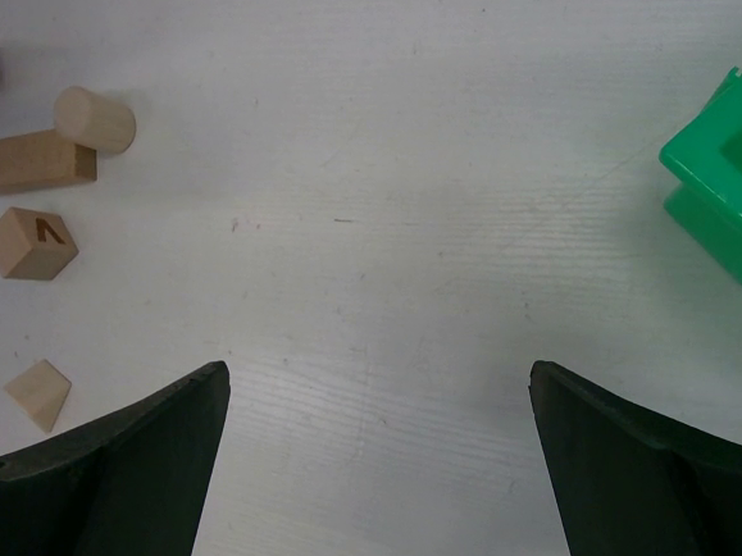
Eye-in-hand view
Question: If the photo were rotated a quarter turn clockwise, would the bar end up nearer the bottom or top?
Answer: top

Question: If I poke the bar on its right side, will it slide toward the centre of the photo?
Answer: no

